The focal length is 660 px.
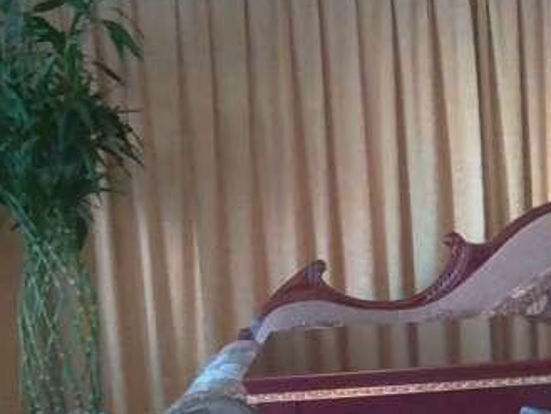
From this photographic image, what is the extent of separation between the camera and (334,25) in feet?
10.628

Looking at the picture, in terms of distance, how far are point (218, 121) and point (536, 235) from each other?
1579 mm

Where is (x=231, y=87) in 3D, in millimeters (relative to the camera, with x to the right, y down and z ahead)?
(-202, -566, 3271)

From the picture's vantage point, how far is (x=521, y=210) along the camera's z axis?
314.3cm

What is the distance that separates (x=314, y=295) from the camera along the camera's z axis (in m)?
2.657

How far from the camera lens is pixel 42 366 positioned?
2.601 m

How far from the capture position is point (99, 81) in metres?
3.308

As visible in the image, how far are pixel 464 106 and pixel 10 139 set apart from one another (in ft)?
6.523

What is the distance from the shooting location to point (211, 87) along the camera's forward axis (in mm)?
3279

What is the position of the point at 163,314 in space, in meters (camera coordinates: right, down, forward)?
(-0.546, 0.530, 3.266)

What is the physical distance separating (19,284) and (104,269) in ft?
1.422

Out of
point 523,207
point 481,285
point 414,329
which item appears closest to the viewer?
point 414,329

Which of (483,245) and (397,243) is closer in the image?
(483,245)

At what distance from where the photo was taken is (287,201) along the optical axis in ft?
10.608

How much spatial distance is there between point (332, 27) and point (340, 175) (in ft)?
2.315

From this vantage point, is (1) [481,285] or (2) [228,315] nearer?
(1) [481,285]

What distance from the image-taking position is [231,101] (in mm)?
3269

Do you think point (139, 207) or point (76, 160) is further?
point (139, 207)

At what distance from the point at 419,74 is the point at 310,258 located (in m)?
1.031

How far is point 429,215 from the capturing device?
3172 mm

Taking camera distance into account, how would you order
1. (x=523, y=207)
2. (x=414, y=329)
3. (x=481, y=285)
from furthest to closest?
(x=523, y=207) > (x=481, y=285) > (x=414, y=329)

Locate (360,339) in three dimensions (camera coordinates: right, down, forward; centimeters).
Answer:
(17.7, 27.4, 134.0)

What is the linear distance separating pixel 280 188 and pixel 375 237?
20.49 inches
